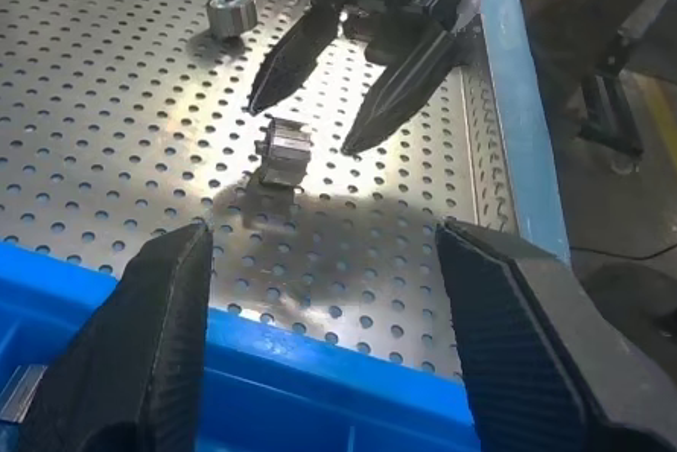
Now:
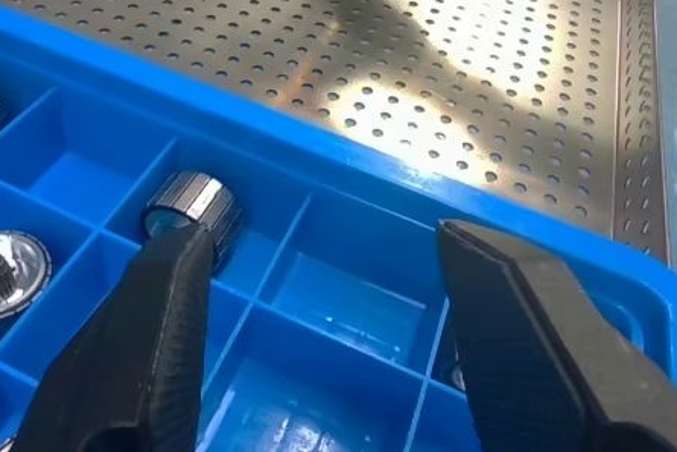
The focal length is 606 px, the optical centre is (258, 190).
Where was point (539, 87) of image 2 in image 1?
[402, 186]
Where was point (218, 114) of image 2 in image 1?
[67, 295]
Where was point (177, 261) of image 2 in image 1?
on the gripper
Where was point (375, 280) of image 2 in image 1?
out of view
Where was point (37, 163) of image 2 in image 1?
out of view
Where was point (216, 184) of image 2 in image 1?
hidden
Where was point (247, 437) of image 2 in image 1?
out of view
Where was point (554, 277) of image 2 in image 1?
on the gripper
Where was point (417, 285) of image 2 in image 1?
out of view
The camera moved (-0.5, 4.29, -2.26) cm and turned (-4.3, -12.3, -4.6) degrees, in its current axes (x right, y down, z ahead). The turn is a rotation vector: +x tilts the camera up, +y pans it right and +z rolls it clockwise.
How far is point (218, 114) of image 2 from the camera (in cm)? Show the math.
In image 1: (67, 295)
Lens distortion: small
Corrected for the turn = (67, 295) rotated by (4.3, 12.3, 4.6) degrees = (198, 235)
Parallax in y = 235 - 114 = 121 px
Pixels from centre = 235 - 190 = 45 px
Depth = (focal length * move down - pixels from centre * move ahead) / parallax = (606 * 4.29 - 45 * (-2.26)) / 121 = (2599.74 - (-101.7)) / 121 = 2701.44 / 121 = 22.3 cm
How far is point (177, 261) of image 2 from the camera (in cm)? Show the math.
In image 1: it moves with the camera, so can't triangulate
Estimated depth ≈ 8.7 cm
